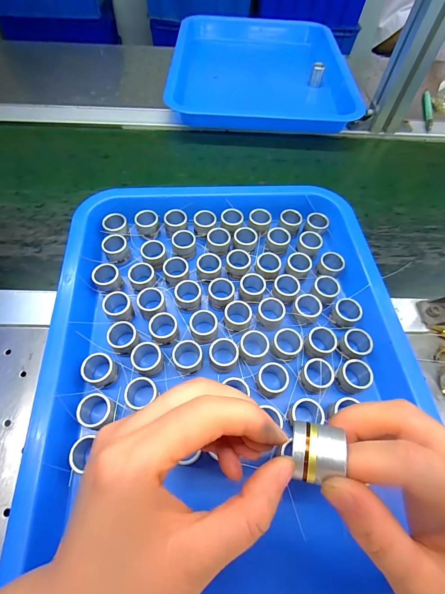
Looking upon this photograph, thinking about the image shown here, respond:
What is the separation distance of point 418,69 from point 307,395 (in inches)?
17.96

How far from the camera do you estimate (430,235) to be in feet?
1.246

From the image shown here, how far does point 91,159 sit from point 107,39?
5.111 feet

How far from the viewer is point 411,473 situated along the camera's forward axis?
0.118 m

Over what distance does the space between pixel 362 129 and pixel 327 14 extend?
3.979 feet

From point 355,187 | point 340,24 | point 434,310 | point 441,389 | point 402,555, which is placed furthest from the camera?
point 340,24

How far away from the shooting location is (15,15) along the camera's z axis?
1.310m

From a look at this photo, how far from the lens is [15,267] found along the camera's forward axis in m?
0.326

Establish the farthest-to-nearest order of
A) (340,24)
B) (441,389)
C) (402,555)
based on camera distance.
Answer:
(340,24)
(441,389)
(402,555)

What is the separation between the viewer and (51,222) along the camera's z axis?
36.1 cm

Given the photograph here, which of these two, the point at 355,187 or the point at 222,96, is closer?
the point at 355,187

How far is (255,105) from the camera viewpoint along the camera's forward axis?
53.6 cm

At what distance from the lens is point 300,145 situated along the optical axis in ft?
1.582

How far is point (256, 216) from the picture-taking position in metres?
0.338

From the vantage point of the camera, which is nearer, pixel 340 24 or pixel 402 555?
pixel 402 555

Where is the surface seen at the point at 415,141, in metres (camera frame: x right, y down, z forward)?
(0.305, -0.246, 0.478)

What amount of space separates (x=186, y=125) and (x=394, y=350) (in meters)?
0.420

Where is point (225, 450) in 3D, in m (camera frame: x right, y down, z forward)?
(0.001, 0.079, 0.155)

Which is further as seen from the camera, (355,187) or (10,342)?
(355,187)

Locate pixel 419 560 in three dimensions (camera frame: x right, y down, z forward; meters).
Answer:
(0.076, 0.102, 0.117)

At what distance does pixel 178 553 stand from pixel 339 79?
0.652m

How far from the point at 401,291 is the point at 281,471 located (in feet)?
0.901

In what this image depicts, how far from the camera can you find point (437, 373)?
0.281m
